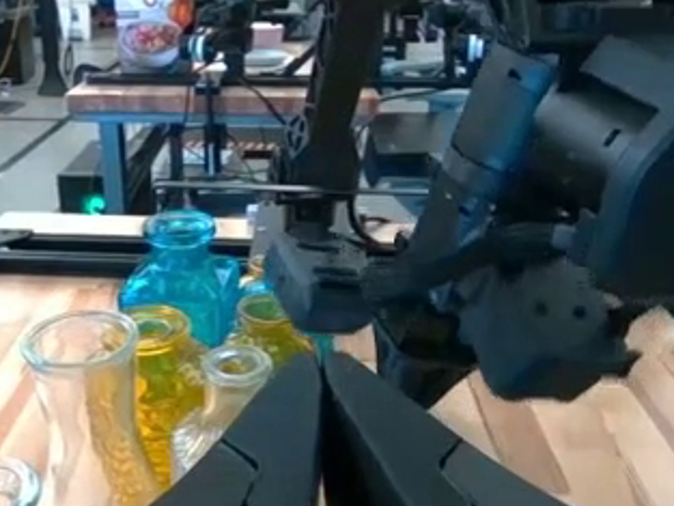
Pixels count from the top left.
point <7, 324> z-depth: 63.5 centimeters.
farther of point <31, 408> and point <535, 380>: Point <31, 408>.
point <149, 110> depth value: 170.8 centimeters.
